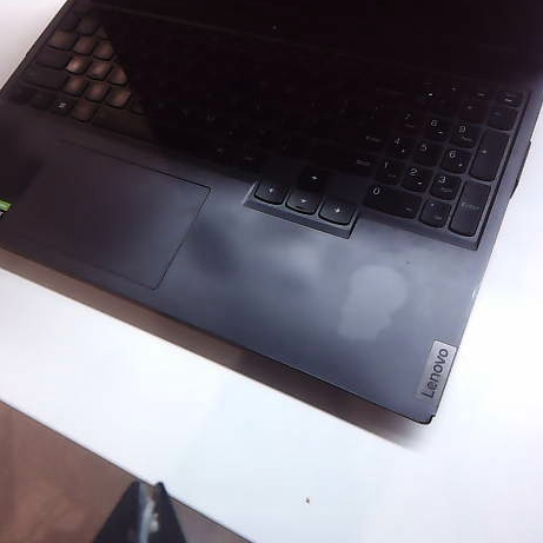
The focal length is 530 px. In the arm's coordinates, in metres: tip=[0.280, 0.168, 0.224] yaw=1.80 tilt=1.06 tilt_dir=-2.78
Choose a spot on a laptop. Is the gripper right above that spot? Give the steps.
Laptop: at (282, 267)
Going straight down, the gripper lands at: (266, 538)
Gap right in the picture ≈ 0.018 m
Gap up in the picture ≈ 0.134 m
Picture right, in the arm's axes = (cos(yaw), sin(yaw)) = (cos(1.80), sin(1.80)) = (-0.227, 0.974)
Picture up, in the arm's axes = (-sin(yaw), cos(yaw)) = (-0.974, -0.227)
Move = gap right × picture right + gap up × picture up = 0.018 × (-0.227, 0.974) + 0.134 × (-0.974, -0.227) = (-0.135, -0.013) m
Target = tip + move = (0.280, 0.168) + (-0.135, -0.013) = (0.145, 0.155) m
Distance to move = √((-0.135)² + (-0.013)²) = 0.136 m
Lined up (within 0.02 m)? 0.136 ≥ 0.02, so no
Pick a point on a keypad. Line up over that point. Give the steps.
Keypad: at (441, 154)
Going straight down, the gripper lands at: (266, 538)
Gap right in the picture ≈ 0.114 m
Gap up in the picture ≈ 0.202 m
Picture right, in the arm's axes = (cos(yaw), sin(yaw)) = (cos(1.80), sin(1.80)) = (-0.227, 0.974)
Picture up, in the arm's axes = (-sin(yaw), cos(yaw)) = (-0.974, -0.227)
Move = gap right × picture right + gap up × picture up = 0.114 × (-0.227, 0.974) + 0.202 × (-0.974, -0.227) = (-0.223, 0.065) m
Target = tip + move = (0.280, 0.168) + (-0.223, 0.065) = (0.057, 0.233) m
Distance to move = √((-0.223)² + 0.065²) = 0.232 m
Already lined up (within 0.02 m)? 0.232 ≥ 0.02, so no
